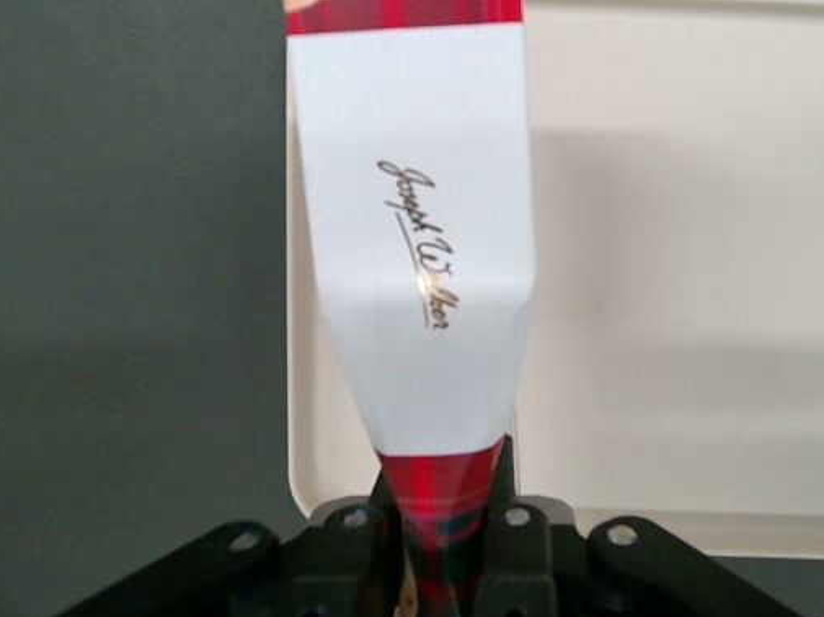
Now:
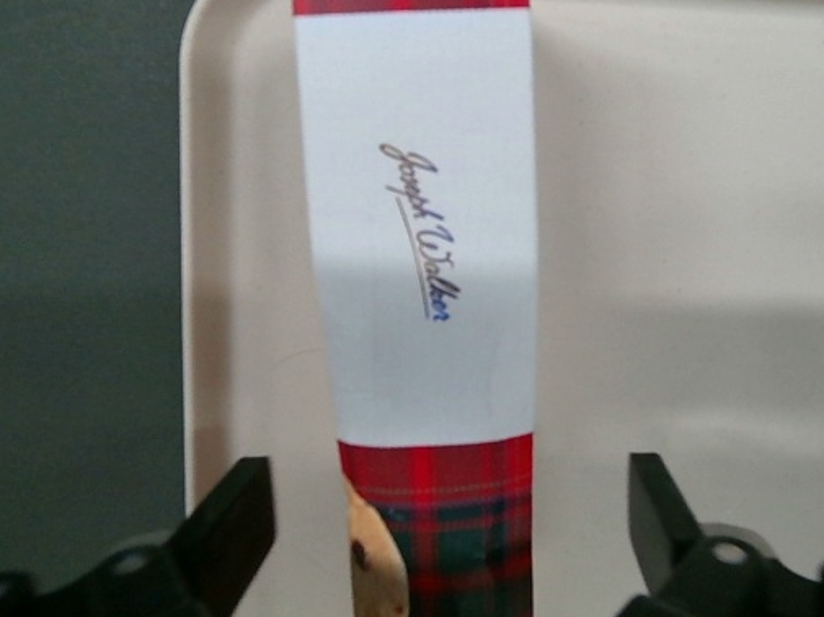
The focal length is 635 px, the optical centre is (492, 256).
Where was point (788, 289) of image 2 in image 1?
[665, 196]
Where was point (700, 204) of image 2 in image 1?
[608, 144]
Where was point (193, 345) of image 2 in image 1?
[295, 234]
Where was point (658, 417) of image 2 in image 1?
[586, 280]
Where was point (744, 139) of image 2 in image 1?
[634, 103]
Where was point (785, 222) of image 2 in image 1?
[661, 154]
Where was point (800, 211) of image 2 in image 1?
[670, 147]
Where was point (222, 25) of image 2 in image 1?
hidden
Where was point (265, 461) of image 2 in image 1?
on the gripper
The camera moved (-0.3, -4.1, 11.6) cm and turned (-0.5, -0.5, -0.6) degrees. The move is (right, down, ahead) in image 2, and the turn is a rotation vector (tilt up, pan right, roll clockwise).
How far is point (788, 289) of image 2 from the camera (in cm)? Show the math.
Match in image 1: (665, 196)
Lens distortion: small
With the camera's turn undone = (665, 196) rotated by (0.5, 0.5, 0.6) degrees = (672, 192)
Disparity in x = 672 - 788 = -116 px
Pixels from centre = 672 - 492 = 180 px
Depth = (focal length * move right - pixels from centre * move ahead) / disparity = (635 * (-0.3) - 180 * 11.6) / (-116) = (-190.5 - 2088) / (-116) = -2278.5 / (-116) = 19.6 cm
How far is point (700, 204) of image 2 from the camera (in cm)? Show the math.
Match in image 1: (608, 144)
Lens distortion: small
With the camera's turn undone = (608, 144) rotated by (0.5, 0.5, 0.6) degrees = (615, 139)
Disparity in x = 615 - 700 = -85 px
Pixels from centre = 615 - 492 = 123 px
Depth = (focal length * move right - pixels from centre * move ahead) / disparity = (635 * (-0.3) - 123 * 11.6) / (-85) = (-190.5 - 1426.8) / (-85) = -1617.3 / (-85) = 19.0 cm
